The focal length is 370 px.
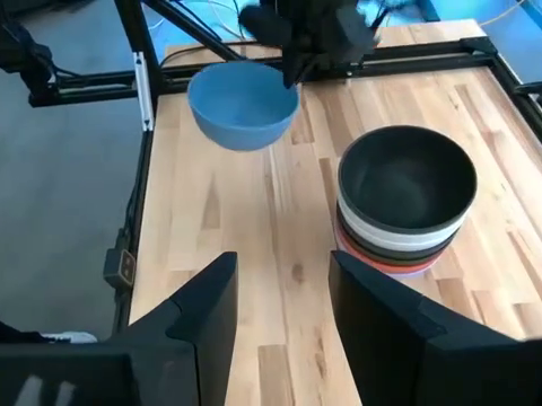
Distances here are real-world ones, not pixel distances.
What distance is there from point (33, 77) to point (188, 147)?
38.1 centimetres

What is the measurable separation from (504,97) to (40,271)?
1.799 meters

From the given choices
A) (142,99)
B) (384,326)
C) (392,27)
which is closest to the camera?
(384,326)

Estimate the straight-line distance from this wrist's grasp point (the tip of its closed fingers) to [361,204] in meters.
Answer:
0.361

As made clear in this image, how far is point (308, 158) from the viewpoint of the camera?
2.258 ft

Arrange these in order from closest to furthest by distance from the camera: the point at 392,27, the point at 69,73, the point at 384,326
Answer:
the point at 384,326
the point at 69,73
the point at 392,27

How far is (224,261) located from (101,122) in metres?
2.316

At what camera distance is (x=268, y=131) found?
461mm

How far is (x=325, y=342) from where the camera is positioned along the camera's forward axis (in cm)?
49.9

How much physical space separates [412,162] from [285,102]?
192 millimetres

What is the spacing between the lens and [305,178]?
0.660 m

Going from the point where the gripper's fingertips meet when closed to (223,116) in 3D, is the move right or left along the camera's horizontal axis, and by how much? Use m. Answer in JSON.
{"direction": "left", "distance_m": 0.076}

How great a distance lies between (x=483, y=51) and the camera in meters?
0.835

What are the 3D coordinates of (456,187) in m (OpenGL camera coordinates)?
(0.207, 0.017, -0.417)

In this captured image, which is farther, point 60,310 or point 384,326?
point 60,310

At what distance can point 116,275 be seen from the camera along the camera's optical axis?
0.504m

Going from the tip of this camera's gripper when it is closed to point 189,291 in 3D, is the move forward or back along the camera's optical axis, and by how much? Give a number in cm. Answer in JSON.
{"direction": "back", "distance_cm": 3.2}

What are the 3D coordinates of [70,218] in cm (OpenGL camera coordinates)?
(-98.6, -7.5, -173.8)

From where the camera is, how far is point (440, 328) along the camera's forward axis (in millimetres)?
62

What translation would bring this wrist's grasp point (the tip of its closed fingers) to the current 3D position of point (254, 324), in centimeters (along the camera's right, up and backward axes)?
(-2.8, -15.3, -40.5)

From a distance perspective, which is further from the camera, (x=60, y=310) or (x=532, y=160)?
(x=60, y=310)

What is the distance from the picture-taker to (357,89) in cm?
79.8

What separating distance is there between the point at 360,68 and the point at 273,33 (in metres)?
0.442

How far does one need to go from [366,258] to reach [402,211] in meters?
0.072

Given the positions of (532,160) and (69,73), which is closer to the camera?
(532,160)

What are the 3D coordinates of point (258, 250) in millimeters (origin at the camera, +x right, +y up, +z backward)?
(-21, -76, -580)

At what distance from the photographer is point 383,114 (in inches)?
29.59
